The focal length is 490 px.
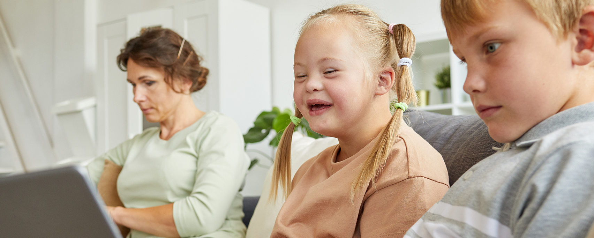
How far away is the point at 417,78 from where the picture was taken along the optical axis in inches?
116

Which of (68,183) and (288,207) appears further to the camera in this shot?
(288,207)

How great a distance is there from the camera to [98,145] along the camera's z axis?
403cm

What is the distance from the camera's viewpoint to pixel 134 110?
3646 millimetres

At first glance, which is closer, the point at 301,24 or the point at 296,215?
the point at 296,215

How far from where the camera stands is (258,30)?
3.56m

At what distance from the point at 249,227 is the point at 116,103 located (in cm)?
276

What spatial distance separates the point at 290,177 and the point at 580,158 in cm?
83

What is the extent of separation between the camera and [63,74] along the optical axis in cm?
463

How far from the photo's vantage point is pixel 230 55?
329 centimetres

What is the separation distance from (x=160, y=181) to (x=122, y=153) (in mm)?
368

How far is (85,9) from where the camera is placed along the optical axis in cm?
452

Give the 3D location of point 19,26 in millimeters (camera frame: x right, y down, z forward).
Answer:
(-2941, -976, 5203)

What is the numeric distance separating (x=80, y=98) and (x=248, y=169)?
120 inches

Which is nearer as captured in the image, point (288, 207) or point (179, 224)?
point (288, 207)

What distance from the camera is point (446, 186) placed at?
81 centimetres

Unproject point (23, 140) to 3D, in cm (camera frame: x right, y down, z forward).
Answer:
(-284, 22, 510)

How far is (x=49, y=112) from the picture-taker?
16.0 feet

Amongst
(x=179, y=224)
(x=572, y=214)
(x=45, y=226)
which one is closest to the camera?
(x=572, y=214)

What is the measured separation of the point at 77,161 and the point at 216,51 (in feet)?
5.64

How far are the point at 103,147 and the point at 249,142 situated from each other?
169cm

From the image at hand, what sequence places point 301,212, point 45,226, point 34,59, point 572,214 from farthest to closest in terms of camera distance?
point 34,59
point 301,212
point 45,226
point 572,214

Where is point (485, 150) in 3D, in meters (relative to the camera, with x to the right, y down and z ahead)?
(0.35, 0.06, 0.91)
